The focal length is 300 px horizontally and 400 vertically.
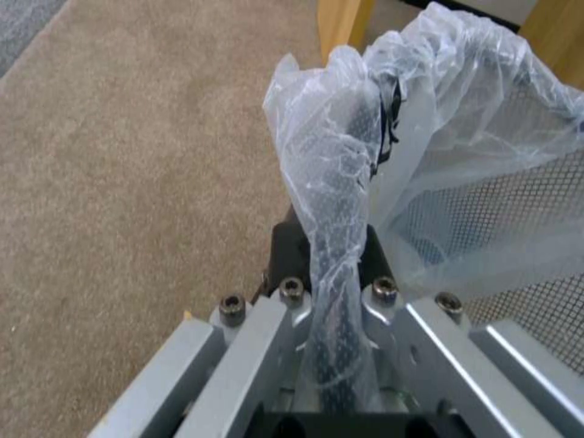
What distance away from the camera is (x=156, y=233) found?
1.262 feet

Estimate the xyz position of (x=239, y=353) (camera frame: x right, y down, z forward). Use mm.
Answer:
(-13, 25, 73)

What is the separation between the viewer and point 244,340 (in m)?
0.076

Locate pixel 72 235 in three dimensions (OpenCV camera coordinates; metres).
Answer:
(-0.266, 0.014, 0.356)

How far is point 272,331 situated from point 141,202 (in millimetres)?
381

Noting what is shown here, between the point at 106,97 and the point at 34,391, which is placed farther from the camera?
the point at 106,97

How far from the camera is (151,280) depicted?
35.4cm

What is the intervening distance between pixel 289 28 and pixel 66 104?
0.512 metres

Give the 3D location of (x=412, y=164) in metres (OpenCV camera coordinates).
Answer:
(0.061, -0.021, 0.147)

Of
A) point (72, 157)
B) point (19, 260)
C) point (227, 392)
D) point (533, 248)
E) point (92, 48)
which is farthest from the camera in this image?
point (92, 48)

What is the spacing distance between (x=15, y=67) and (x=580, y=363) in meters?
0.732

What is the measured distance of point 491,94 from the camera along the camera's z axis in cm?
14.2

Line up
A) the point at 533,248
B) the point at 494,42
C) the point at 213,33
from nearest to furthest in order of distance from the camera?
the point at 494,42 → the point at 533,248 → the point at 213,33

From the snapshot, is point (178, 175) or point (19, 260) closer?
point (19, 260)

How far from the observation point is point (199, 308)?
13.85 inches

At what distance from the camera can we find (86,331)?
31.0cm

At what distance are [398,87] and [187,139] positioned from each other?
0.425 meters

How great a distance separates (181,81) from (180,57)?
0.200 feet

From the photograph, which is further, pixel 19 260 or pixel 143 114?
pixel 143 114

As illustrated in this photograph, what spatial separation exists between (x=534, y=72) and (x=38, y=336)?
0.431 metres

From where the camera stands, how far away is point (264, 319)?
81 mm

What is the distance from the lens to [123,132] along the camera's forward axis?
0.454 metres

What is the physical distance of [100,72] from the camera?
0.505 meters
